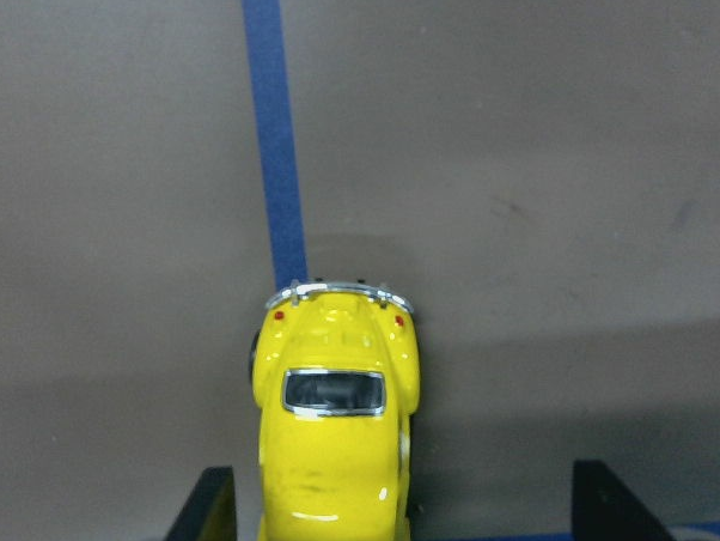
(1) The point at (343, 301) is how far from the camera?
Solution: 152 mm
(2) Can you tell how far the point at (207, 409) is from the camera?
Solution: 178 mm
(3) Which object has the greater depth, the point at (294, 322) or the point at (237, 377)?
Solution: The point at (237, 377)
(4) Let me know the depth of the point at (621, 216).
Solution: 160 mm
